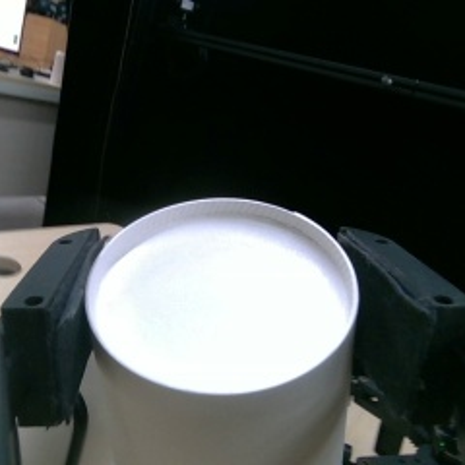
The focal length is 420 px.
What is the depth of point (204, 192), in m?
1.40
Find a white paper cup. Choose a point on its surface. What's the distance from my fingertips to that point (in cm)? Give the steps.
Where the fingertips would meet: pixel (217, 256), depth ≈ 11.2 cm
White paper cup: pixel (221, 285), depth ≈ 9.0 cm
Ahead = object depth - fingertip depth = 9.0 - 11.2 = -2.2 cm
Right of the fingertips ≈ -0.1 cm
Down from the fingertips ≈ 0.5 cm
Total distance = sqrt(ahead^2 + right^2 + down^2) = sqrt((-2.2)^2 + (-0.1)^2 + 0.5^2) = 2.3 cm
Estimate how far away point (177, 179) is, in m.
1.46
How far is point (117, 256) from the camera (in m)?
0.10
